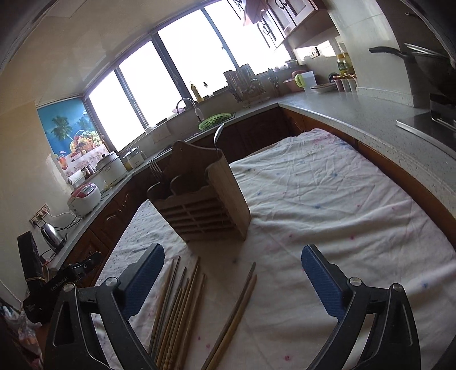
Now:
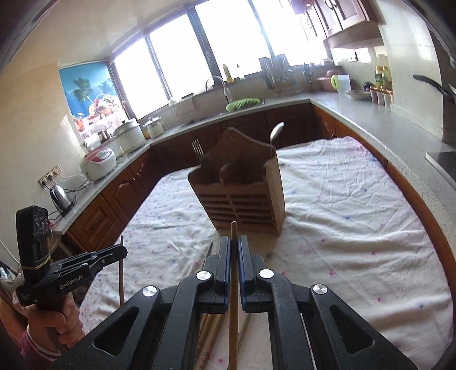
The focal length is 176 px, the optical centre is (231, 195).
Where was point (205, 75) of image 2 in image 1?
[176, 98]
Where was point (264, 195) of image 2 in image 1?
[214, 199]
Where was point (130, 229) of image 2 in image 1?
[114, 256]
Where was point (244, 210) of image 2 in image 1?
[202, 218]
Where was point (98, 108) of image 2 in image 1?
[79, 144]
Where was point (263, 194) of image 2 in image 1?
[213, 197]
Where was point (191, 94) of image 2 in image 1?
[165, 119]
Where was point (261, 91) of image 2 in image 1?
[231, 105]
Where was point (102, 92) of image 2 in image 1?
[81, 128]
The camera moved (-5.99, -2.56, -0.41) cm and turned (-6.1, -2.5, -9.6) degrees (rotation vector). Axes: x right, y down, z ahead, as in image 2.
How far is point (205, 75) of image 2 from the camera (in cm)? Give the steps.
Same point in image 1: (176, 98)
Lens distortion: too large to triangulate
Depth by eye ≈ 163.2 cm
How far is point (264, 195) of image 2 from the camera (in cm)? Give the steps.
Same point in image 1: (214, 199)
Lens distortion: small
With the camera's turn undone = (214, 199) rotated by (6.1, 2.5, 9.6) degrees = (223, 178)
Parallax in x = 223 − 264 = -41 px
Pixels from centre = 223 − 231 = -8 px
Depth = (focal length × move right − pixels from centre × move ahead) / parallax = (176 × (-5.99) − (-8) × (-0.41)) / (-41) = (-1054.24 − 3.28) / (-41) = -1057.52 / (-41) = 25.8 cm
